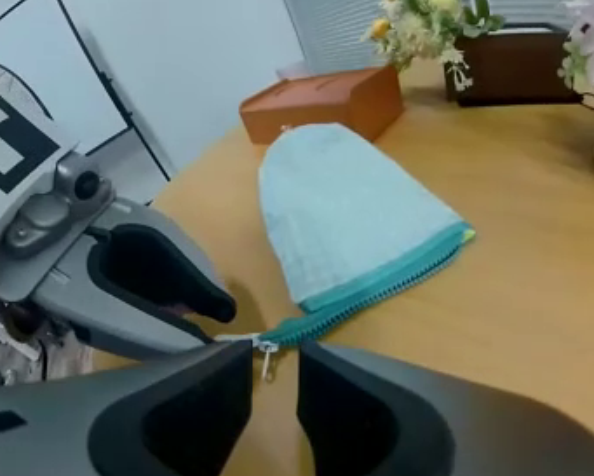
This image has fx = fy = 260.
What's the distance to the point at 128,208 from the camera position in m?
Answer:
0.162 m
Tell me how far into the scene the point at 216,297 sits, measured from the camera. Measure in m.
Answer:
0.166 m
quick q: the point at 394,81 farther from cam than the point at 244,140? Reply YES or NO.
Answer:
NO
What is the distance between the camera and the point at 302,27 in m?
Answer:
1.233 m
